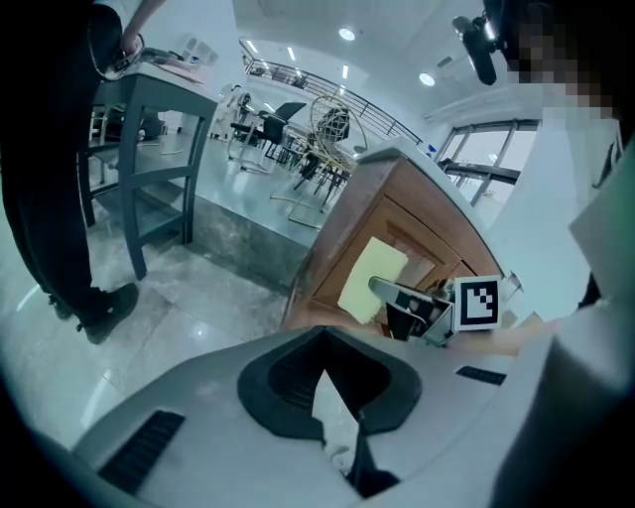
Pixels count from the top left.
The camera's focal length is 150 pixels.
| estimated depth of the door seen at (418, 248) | 29.1 centimeters |
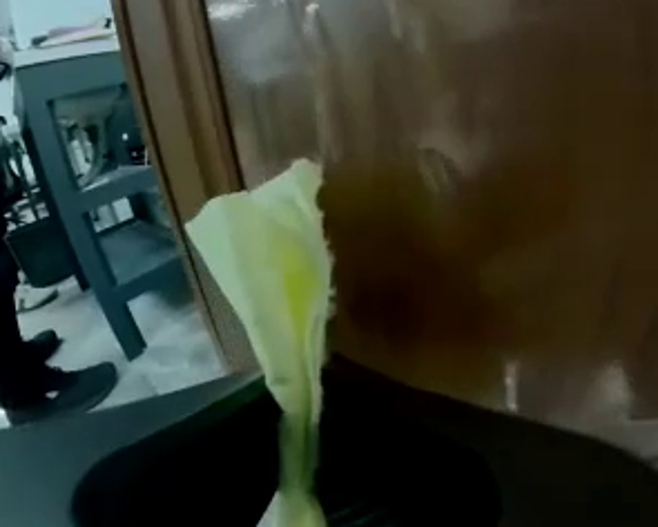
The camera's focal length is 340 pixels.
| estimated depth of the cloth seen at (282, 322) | 8.2 centimeters |
